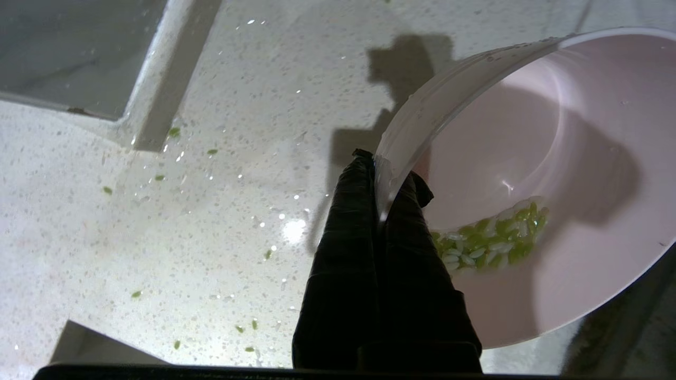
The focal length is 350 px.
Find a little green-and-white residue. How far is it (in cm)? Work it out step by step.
Pixel: (491, 243)
Edge pixels: (488, 218), (504, 265)
Size in the image = sqrt((504 - 488)^2 + (265 - 218)^2) = 50 px
Physical size: about 2.5 cm
Depth = focal length * physical size / size in the image = 350 * 2.5 / 50 = 17.5 cm
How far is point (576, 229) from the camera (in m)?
0.160
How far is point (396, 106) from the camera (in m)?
0.316
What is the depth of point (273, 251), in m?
0.317
